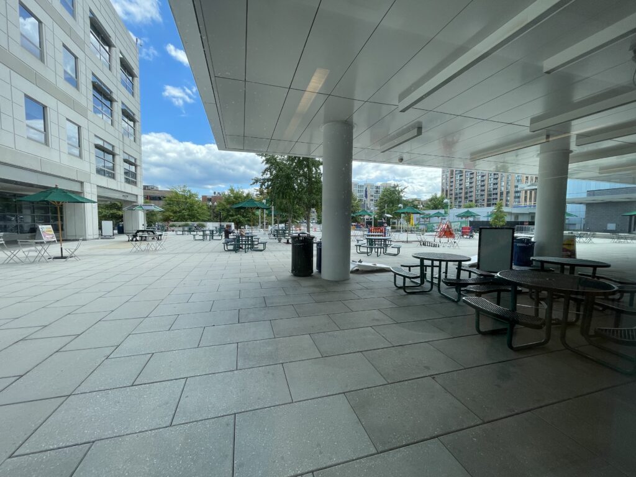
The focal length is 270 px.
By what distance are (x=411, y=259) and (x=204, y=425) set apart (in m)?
10.0

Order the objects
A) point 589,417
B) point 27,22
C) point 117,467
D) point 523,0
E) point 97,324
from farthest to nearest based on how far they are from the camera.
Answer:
point 27,22 > point 97,324 > point 523,0 > point 589,417 > point 117,467

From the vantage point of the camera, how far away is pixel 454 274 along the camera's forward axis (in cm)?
755

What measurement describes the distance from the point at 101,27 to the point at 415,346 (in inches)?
1183

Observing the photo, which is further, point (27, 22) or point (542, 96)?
point (27, 22)

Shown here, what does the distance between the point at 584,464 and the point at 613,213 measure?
754 centimetres

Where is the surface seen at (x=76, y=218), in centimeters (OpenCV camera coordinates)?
(-1654, -134, 1836)

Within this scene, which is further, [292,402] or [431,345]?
[431,345]

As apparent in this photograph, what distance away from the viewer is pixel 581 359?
2938 mm

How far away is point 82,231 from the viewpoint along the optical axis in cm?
1855

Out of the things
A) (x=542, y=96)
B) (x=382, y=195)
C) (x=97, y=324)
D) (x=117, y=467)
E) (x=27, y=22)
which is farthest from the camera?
(x=382, y=195)

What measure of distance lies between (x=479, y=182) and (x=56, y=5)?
1029 inches

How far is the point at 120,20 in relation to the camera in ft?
77.3

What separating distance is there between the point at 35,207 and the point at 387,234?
1028 inches

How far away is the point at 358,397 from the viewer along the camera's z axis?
230 centimetres

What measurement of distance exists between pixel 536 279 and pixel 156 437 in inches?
163

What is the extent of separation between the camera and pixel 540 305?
4965mm

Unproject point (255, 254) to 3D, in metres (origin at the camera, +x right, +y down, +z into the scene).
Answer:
(-2.80, 0.71, 12.02)

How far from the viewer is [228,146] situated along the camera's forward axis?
28.0 ft

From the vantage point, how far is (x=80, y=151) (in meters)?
17.6

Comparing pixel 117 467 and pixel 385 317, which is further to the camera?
pixel 385 317

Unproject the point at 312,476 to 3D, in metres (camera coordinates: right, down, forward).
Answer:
(-0.04, 1.42, 1.60)

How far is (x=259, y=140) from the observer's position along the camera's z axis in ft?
25.6
